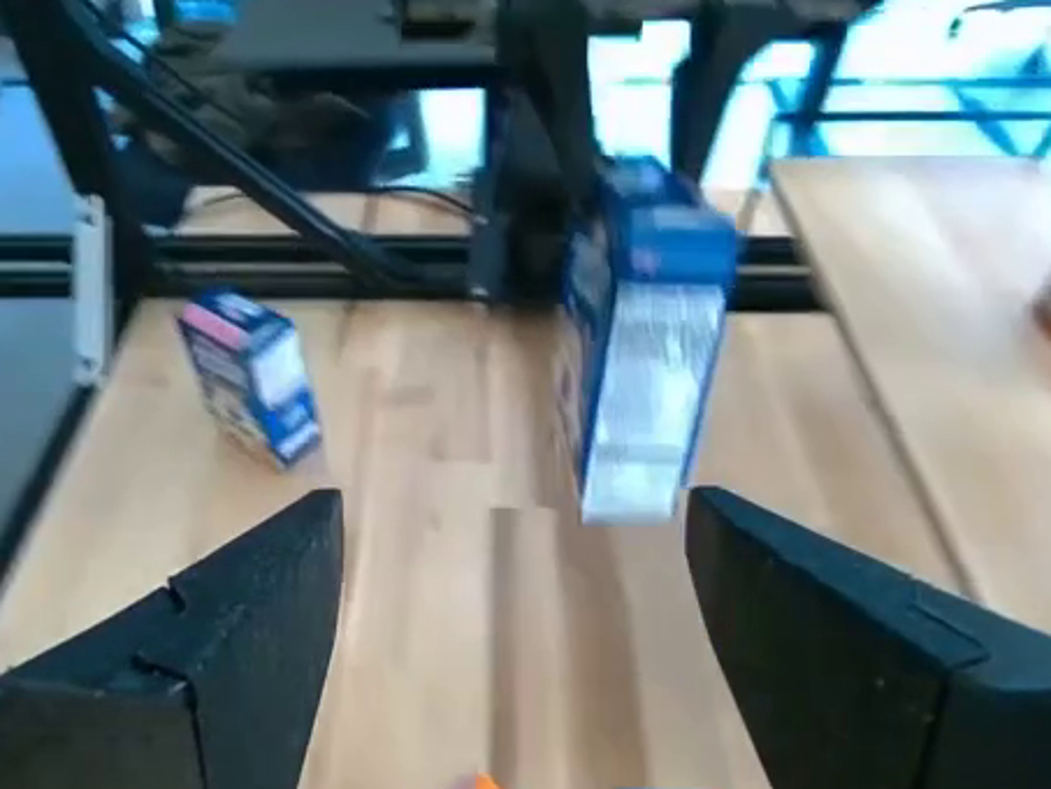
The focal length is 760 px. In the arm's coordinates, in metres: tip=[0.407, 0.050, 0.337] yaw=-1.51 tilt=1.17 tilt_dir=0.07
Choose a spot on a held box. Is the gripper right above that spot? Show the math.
Held box: pixel (648, 367)
Spot straight below the gripper: below the picture
Gap right in the picture ≈ 0.055 m
Gap up in the picture ≈ 0.134 m
Picture right, in the arm's axes = (cos(yaw), sin(yaw)) = (cos(-1.51), sin(-1.51)) = (0.061, -0.998)
Picture up, in the arm's axes = (-sin(yaw), cos(yaw)) = (0.998, 0.061)
Move = gap right × picture right + gap up × picture up = 0.055 × (0.061, -0.998) + 0.134 × (0.998, 0.061) = (0.137, -0.047) m
New position = tip + move = (0.407, 0.050) + (0.137, -0.047) = (0.544, 0.003) m
Distance to move = √(0.137² + (-0.047)²) = 0.145 m
Lined up (within 0.02 m)? 0.145 ≥ 0.02, so no
